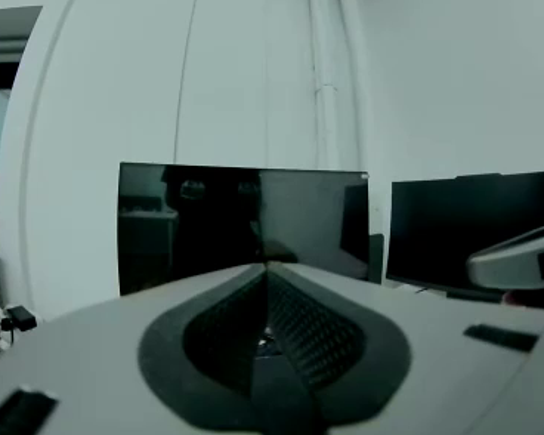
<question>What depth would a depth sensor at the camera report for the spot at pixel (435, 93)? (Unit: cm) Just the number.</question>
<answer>72.1</answer>
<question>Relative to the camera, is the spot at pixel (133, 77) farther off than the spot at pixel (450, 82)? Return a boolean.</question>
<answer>false</answer>
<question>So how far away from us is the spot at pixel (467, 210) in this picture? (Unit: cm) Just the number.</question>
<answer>51.4</answer>
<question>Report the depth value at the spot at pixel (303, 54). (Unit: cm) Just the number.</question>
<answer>72.6</answer>
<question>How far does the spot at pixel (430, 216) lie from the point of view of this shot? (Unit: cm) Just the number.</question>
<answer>60.5</answer>
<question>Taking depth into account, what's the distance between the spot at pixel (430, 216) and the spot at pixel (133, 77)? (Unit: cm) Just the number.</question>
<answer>100.0</answer>
